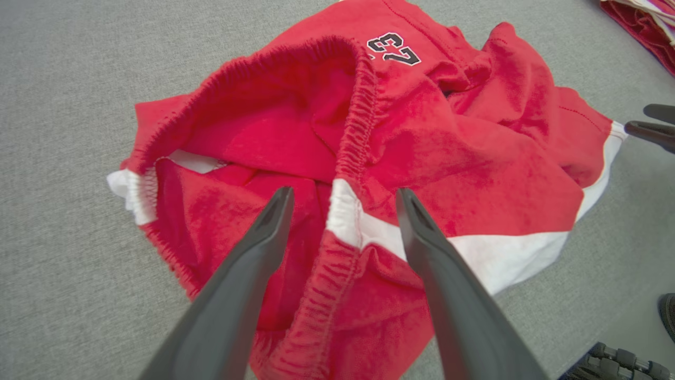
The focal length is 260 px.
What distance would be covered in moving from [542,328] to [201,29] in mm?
322

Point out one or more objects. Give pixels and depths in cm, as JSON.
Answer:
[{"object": "gathered elastic waistband", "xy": [359, 116], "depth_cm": 10.9}]

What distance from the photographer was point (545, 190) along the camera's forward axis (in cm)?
14.1

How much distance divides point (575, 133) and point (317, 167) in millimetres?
194

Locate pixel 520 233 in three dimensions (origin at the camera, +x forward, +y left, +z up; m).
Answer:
(0.133, -0.096, -0.028)

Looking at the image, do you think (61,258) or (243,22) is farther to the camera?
(243,22)

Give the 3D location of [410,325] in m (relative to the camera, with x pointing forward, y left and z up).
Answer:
(0.120, -0.035, -0.069)

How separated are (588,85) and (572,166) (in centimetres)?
13.1

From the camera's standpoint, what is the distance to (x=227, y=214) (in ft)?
0.41

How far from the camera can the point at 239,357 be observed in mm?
60

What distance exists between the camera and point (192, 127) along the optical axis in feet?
0.41

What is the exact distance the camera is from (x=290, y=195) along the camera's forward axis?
3.85 inches

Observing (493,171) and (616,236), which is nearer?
(493,171)

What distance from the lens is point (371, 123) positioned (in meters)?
0.11

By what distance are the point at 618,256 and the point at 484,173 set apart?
0.14 m

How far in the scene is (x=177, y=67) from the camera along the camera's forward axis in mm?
184

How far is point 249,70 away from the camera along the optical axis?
0.12 m

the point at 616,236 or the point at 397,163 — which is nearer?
the point at 397,163
